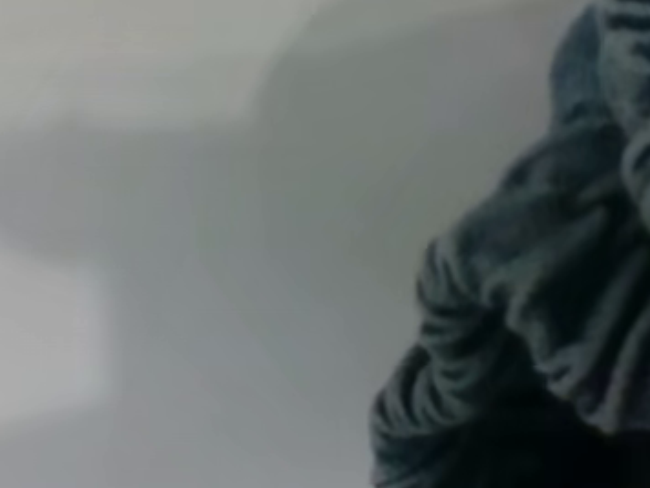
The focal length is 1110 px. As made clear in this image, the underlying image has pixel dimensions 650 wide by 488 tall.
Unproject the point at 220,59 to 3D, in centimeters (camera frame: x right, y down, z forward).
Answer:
(-2.3, -4.1, 24.7)

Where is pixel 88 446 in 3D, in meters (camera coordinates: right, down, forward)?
(-0.049, 0.042, 0.233)

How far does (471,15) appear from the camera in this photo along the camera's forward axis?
0.250 metres

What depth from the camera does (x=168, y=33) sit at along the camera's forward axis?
24.7cm

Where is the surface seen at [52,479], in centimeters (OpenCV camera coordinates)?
(-5.6, 4.9, 23.2)

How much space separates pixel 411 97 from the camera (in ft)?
0.814

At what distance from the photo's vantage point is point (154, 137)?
245mm

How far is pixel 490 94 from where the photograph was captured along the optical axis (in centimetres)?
24.9

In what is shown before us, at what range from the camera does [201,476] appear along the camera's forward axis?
233 mm

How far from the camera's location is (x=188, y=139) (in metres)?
0.245

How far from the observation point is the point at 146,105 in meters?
0.245

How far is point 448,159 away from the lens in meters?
0.248

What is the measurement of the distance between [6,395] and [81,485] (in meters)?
0.024
